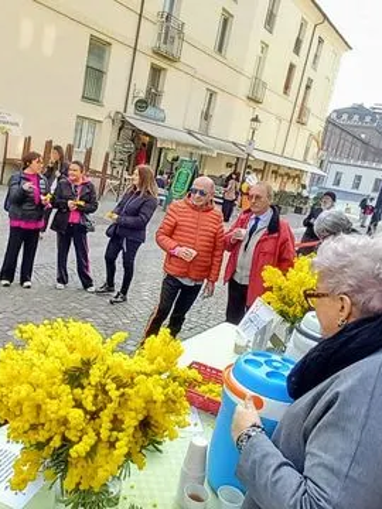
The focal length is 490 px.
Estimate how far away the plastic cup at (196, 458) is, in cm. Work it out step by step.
Endpoints: (198, 435), (192, 475)
Physical size ≈ 12.4 cm
Size in pixels = √((198 - 192)² + (475 - 435)²) = 40 px
Depth = focal length · physical size / size in pixels = 490 · 12.4 / 40 = 151.9 cm
